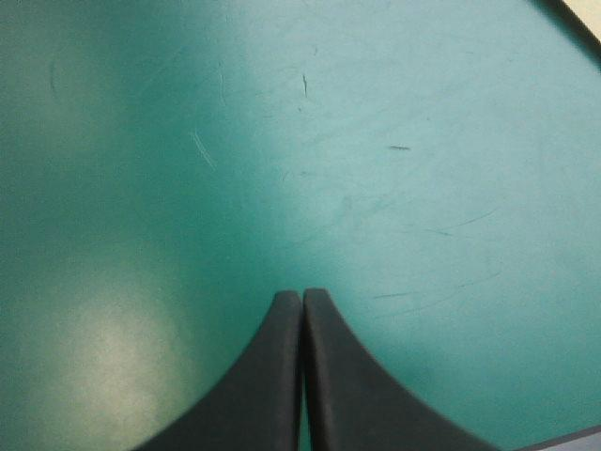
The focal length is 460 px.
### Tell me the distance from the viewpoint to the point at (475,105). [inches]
~8.1in

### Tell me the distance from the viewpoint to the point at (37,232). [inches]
~8.0in

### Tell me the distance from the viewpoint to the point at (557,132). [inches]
~7.9in

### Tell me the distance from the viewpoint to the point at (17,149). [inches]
~8.3in

